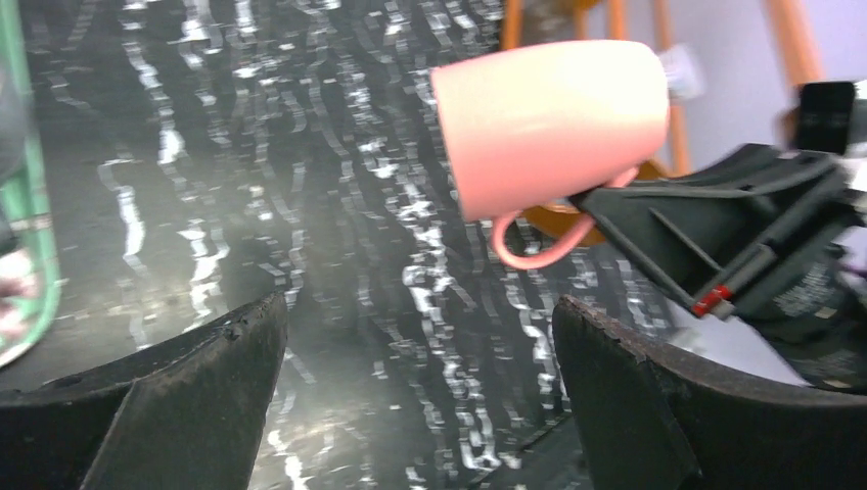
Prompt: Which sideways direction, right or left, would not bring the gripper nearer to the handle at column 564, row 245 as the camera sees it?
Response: Left

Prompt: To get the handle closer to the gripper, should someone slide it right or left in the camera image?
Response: Left

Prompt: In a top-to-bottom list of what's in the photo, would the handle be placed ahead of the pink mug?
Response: No

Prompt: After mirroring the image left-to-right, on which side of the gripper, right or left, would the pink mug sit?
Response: Left

